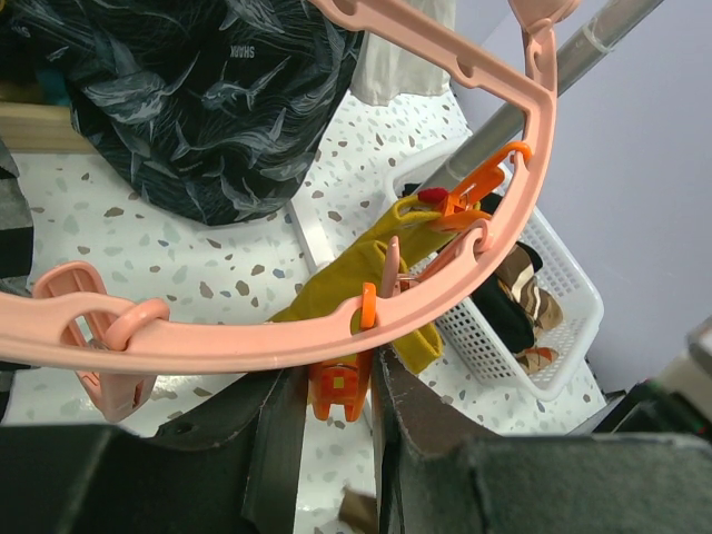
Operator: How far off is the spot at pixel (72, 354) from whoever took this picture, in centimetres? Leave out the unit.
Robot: 8.5
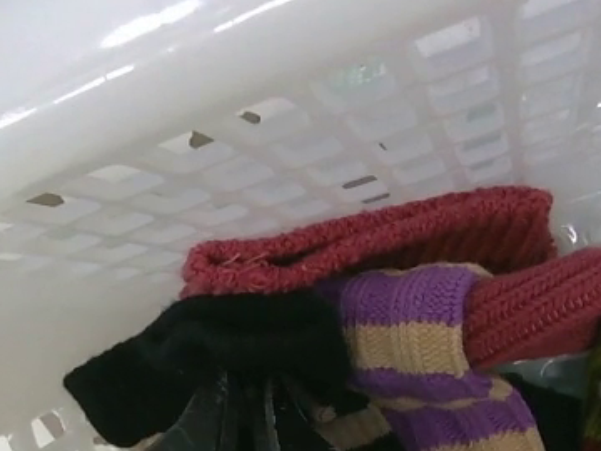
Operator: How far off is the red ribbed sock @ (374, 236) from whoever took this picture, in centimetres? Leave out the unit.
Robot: 12.3
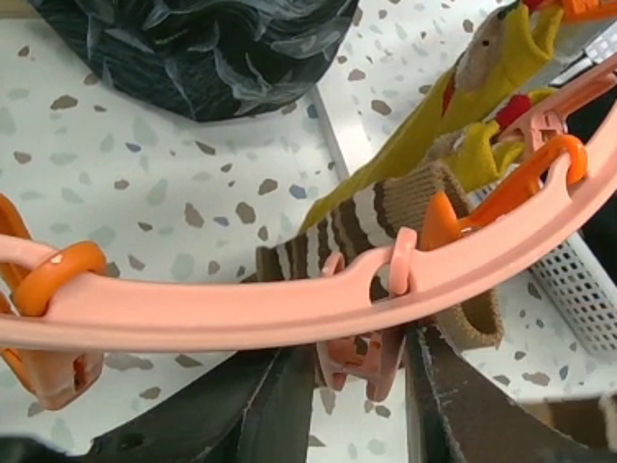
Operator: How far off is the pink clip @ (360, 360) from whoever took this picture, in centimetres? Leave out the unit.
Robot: 14.9
